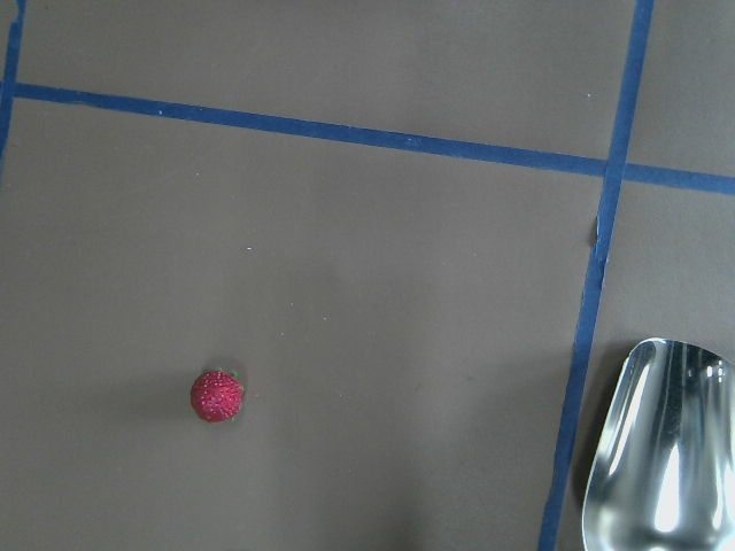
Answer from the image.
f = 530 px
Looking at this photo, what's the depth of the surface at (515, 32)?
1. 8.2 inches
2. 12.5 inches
2
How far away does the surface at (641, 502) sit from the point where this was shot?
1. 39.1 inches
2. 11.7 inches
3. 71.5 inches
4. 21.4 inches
2
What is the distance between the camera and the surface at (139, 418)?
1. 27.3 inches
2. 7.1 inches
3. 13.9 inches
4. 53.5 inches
3
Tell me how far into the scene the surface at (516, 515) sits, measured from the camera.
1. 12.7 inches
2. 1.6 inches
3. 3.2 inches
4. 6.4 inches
1
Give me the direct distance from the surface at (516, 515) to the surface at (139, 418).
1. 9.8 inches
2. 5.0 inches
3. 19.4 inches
1
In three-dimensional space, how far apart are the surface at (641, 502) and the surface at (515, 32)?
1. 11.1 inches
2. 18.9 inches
1
